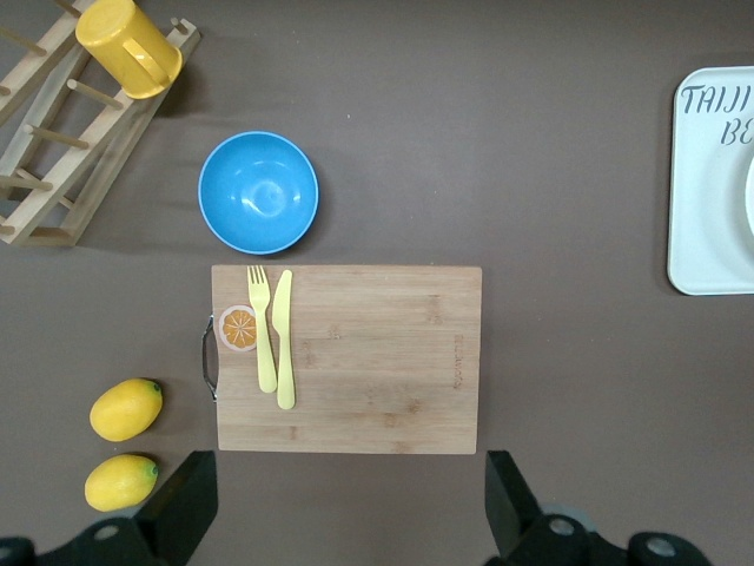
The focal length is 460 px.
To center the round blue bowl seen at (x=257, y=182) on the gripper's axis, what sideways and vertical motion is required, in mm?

137 millimeters left, then 154 millimeters up.

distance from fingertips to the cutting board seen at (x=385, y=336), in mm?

395 millimeters.

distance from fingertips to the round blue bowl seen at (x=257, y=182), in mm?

442 millimeters.

